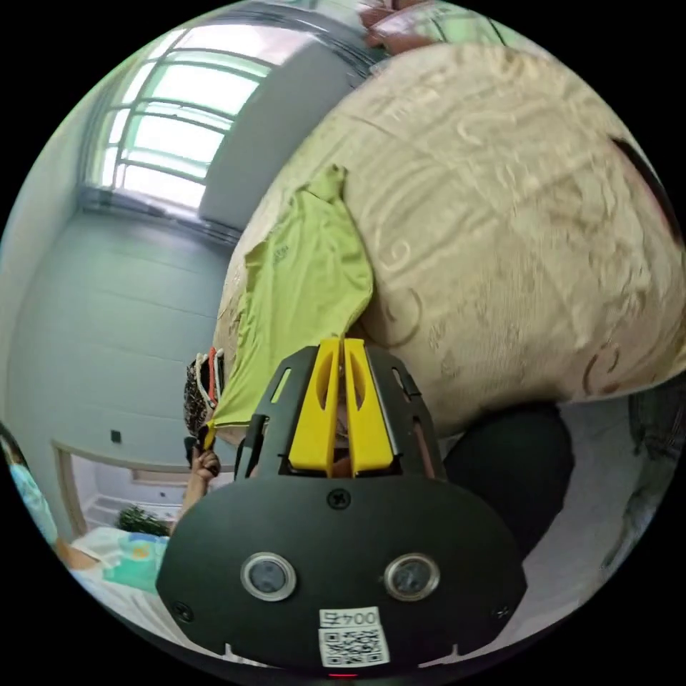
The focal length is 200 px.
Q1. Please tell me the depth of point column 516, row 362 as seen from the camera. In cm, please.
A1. Roughly 15.0 centimetres

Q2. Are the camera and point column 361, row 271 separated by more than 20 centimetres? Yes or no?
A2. Yes

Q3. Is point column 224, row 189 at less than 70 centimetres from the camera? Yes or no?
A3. No

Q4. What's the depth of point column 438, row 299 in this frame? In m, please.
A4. Roughly 0.219 metres

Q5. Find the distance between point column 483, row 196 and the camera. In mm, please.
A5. Roughly 180 millimetres

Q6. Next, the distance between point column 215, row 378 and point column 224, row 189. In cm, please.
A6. Roughly 220.3 centimetres

